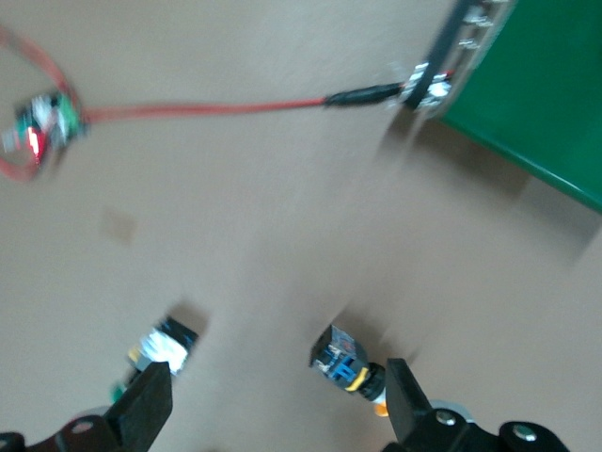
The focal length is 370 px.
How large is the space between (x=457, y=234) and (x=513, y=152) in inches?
3.58

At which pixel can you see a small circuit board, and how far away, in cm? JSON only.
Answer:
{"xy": [42, 128], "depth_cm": 28.5}

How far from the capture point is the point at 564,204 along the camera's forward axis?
0.947ft

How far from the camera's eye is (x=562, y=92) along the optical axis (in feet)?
0.694

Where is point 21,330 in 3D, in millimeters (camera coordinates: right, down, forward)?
(-254, 91, 325)

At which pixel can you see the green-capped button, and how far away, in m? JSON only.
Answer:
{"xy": [157, 347], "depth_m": 0.294}

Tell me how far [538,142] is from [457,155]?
0.071 meters

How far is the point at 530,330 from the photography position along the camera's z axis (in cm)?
30.6

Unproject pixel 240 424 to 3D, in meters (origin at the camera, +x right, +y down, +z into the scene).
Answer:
(-0.058, 0.178, 0.332)

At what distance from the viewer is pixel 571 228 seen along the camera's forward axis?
0.291m

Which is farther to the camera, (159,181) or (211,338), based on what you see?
(211,338)

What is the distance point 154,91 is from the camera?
0.939ft

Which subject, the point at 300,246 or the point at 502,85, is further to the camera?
the point at 300,246

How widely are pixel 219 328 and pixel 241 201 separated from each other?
4.43 inches

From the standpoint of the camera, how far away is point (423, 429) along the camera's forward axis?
0.100 metres

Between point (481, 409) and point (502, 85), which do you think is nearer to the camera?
point (502, 85)

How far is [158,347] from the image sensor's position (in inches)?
11.56

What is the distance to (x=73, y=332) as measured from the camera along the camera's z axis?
32.4cm

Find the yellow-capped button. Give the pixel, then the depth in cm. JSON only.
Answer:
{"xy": [346, 361], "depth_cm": 28.6}

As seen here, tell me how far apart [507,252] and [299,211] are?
6.83 inches
